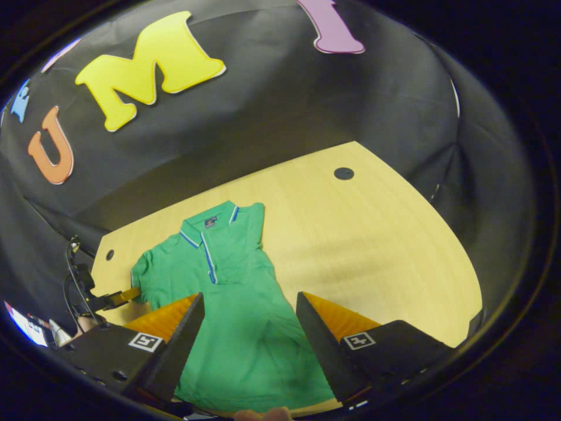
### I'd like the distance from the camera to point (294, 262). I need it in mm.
Approximately 351 mm

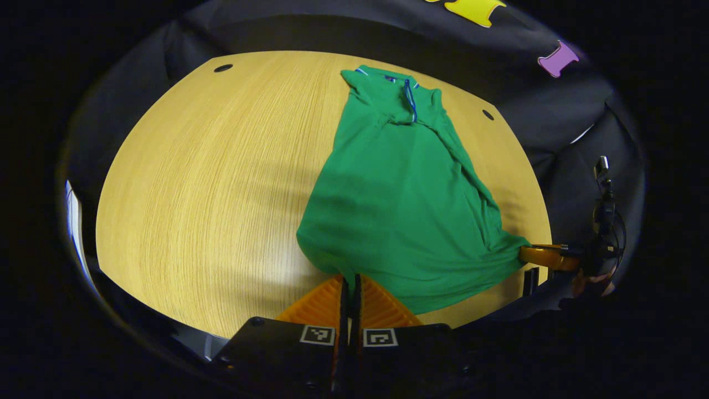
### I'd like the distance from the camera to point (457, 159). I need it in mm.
Approximately 246 mm

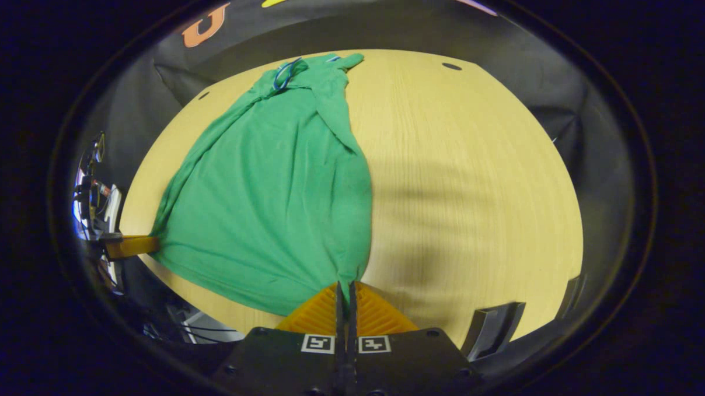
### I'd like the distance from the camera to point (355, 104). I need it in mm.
Approximately 245 mm

